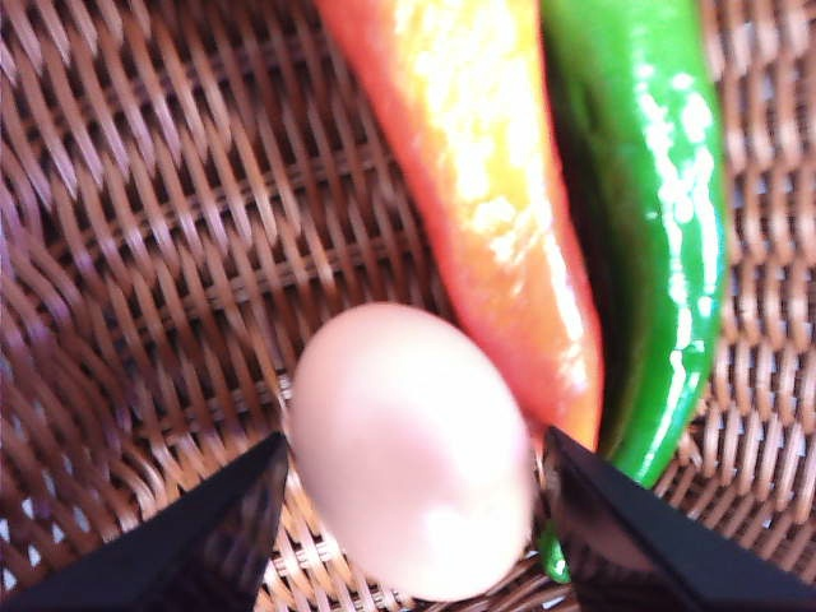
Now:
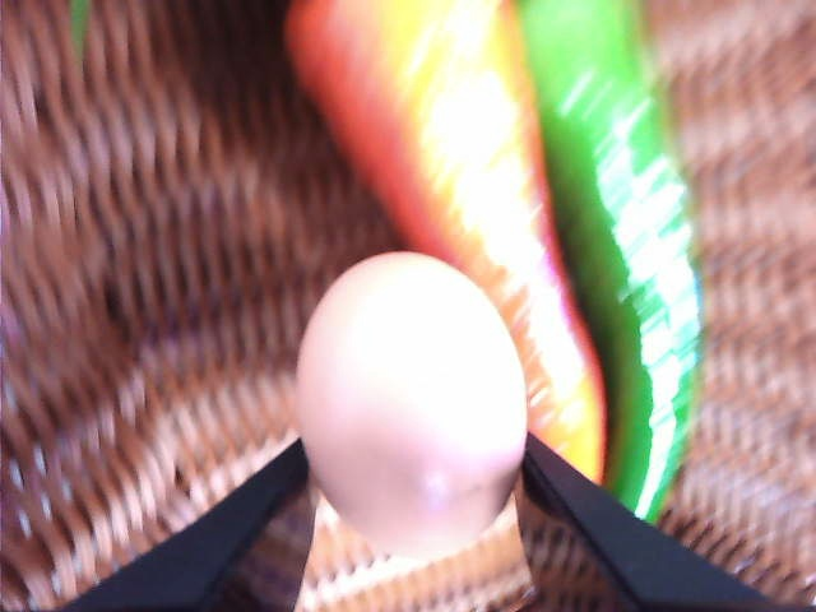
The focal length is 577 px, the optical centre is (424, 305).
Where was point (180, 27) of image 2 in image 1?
out of view
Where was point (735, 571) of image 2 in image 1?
[749, 536]
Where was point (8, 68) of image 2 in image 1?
out of view
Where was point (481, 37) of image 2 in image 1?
out of view
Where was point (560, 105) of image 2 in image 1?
out of view
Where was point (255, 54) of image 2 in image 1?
out of view
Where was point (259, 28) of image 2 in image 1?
out of view
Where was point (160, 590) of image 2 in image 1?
on the gripper
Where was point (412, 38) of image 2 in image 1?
out of view
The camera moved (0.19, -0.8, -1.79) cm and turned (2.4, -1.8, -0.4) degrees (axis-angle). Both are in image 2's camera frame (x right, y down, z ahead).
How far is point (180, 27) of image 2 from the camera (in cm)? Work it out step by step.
In image 1: out of view, so can't triangulate
Estimated depth ≈ 13.3 cm
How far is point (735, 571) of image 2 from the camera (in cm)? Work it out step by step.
In image 1: (749, 536)
Lens distortion: small
Without the rotation = (749, 536) rotated by (-2.4, 1.8, 0.4) degrees = (778, 572)
Shift in x = 778 - 735 = 43 px
Pixels from centre = 778 - 424 = 354 px
Depth = (focal length · move right - pixels from centre · move ahead) / shift = (577 · 0.19 - 354 · (-1.79)) / 43 = (109.63 - (-633.66)) / 43 = 743.29 / 43 = 17.3 cm
